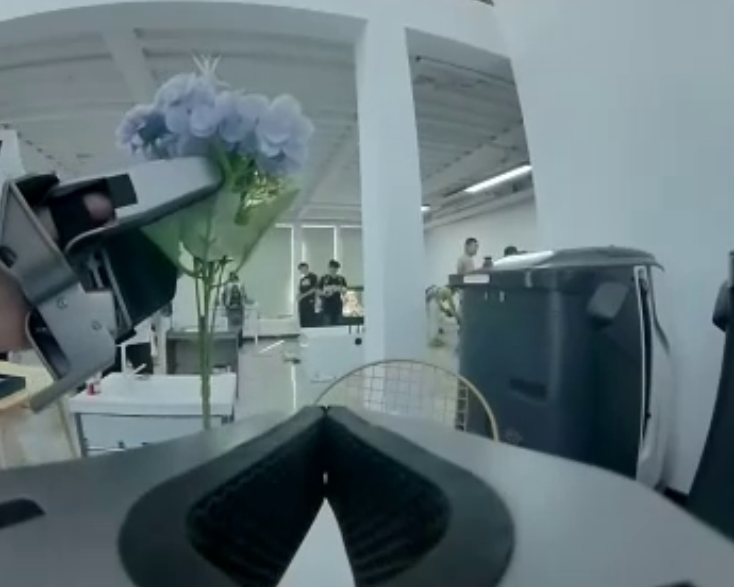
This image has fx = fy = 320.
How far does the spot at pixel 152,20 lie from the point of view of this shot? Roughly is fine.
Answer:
Roughly 106 cm from the viewpoint.
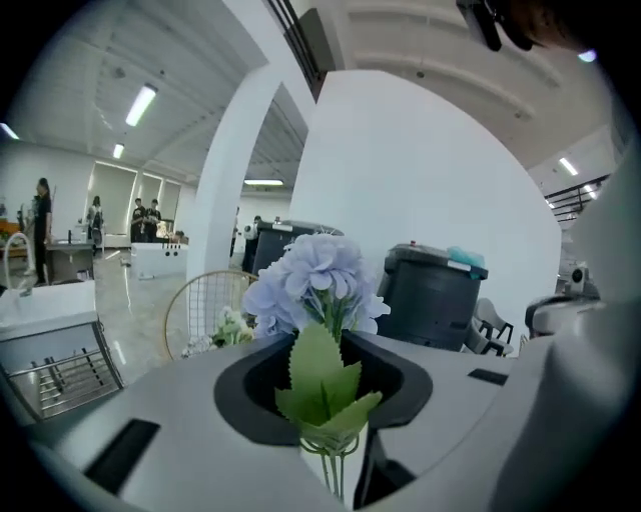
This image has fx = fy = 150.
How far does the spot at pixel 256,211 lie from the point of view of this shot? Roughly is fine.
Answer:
Roughly 473 cm from the viewpoint.
